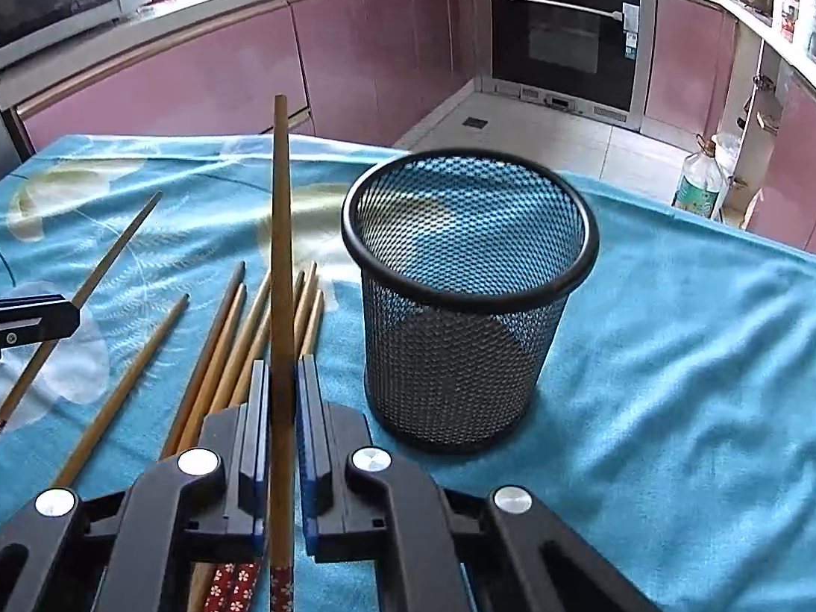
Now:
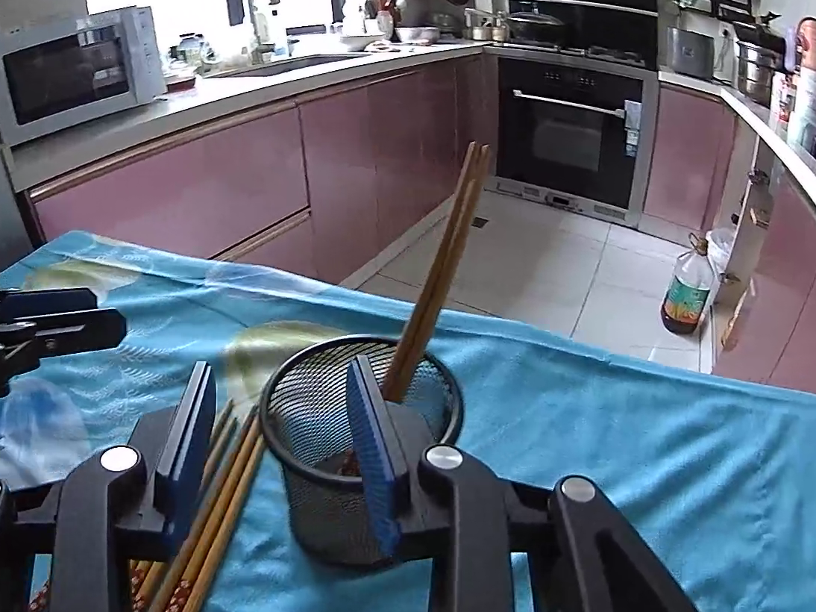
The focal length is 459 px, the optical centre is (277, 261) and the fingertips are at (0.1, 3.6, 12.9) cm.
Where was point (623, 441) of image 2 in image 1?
[705, 295]
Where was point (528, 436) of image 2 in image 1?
[611, 288]
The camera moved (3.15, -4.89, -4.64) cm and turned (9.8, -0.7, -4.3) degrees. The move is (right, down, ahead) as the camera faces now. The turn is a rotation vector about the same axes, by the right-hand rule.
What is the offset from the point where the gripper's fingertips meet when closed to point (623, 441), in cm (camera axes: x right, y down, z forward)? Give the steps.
Same point in image 1: (705, 295)
Lens distortion: too large to triangulate
Estimated depth: about 22.5 cm
Right of the camera: about 23.2 cm
Down from the camera: about 12.1 cm
From the fingertips = (right, down, depth) - fingertips = (23.2, 12.1, 22.5) - (0.1, 3.6, 12.9) = (23.1, 8.5, 9.6) cm
Between the fingers? no
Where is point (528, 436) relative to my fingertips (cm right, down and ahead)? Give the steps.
Same point in image 1: (611, 288)
Lens distortion: too large to triangulate
Estimated depth: about 25.4 cm
Right of the camera: about 16.6 cm
Down from the camera: about 11.5 cm
From the fingertips = (right, down, depth) - fingertips = (16.6, 11.5, 25.4) - (0.1, 3.6, 12.9) = (16.5, 7.9, 12.5) cm
Between the fingers? no
